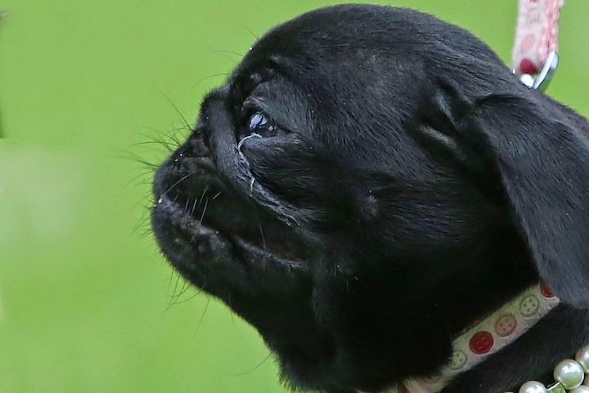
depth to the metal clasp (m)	0.432
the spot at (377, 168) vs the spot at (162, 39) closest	spot at (377, 168)
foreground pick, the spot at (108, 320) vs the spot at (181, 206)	spot at (181, 206)
